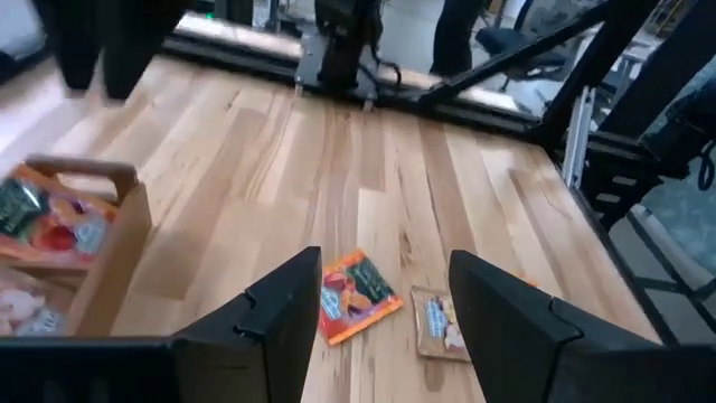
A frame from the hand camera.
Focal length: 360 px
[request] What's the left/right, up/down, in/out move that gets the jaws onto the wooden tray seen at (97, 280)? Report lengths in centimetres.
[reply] 17.4 cm left; 6.5 cm down; 9.7 cm forward
